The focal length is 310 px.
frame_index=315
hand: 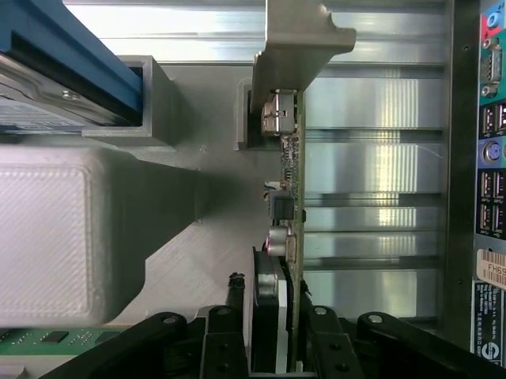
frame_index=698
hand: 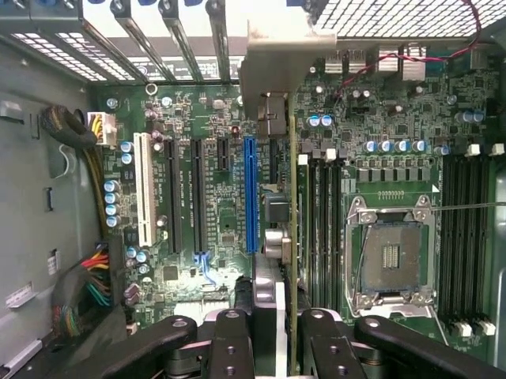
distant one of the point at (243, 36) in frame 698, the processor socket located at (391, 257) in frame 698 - the processor socket located at (391, 257) in frame 698
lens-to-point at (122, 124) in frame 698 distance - 0.240 m
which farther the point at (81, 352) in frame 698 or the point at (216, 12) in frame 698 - the point at (81, 352) in frame 698
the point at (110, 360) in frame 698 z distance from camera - 0.079 m
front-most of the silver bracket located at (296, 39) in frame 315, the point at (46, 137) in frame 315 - the silver bracket located at (296, 39) in frame 315
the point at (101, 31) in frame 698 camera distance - 0.147 m
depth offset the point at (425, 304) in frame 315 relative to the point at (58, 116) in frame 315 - 0.067 m
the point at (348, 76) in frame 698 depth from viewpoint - 0.237 m
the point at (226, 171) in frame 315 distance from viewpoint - 0.186 m
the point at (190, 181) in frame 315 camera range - 0.167 m
